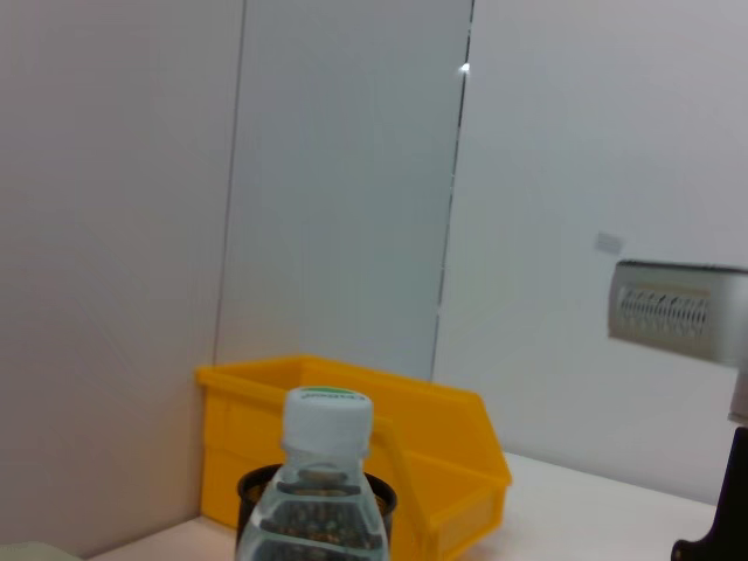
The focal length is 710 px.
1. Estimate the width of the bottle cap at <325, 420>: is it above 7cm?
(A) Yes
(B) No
(B) No
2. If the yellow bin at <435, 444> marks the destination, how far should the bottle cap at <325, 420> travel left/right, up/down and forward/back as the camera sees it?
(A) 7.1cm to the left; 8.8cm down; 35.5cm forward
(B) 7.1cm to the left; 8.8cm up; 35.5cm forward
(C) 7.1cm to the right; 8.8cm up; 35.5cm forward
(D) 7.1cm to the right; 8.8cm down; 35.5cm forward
(D) 7.1cm to the right; 8.8cm down; 35.5cm forward
